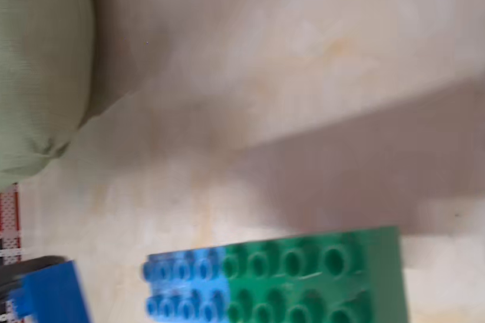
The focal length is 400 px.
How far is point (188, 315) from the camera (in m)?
0.173
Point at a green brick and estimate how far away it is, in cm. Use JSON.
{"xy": [320, 289], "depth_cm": 12.2}
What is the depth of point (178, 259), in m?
0.177
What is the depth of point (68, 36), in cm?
32.4
